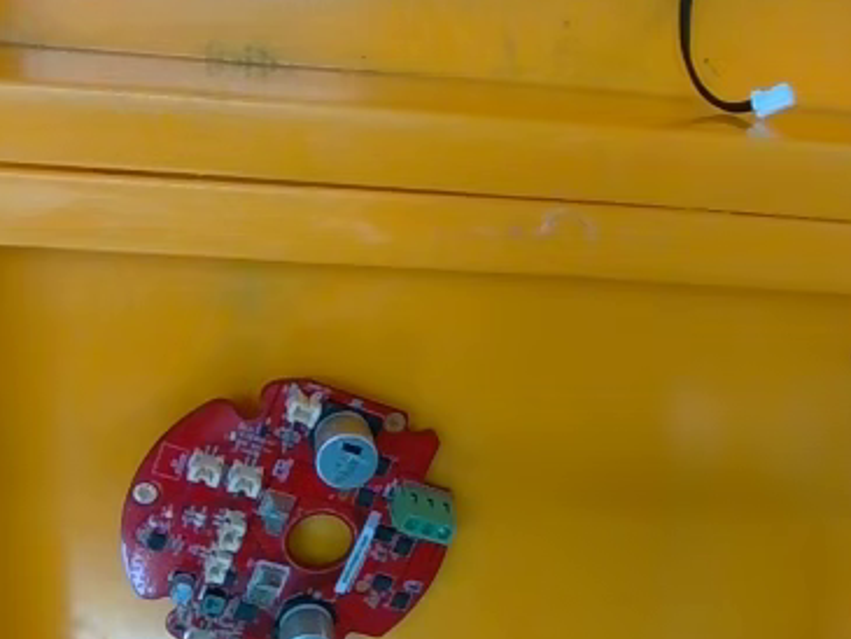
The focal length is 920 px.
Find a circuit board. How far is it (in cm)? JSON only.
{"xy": [213, 518], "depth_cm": 25.2}
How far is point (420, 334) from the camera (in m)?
0.25
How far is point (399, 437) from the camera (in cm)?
25.7
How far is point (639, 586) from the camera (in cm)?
28.6
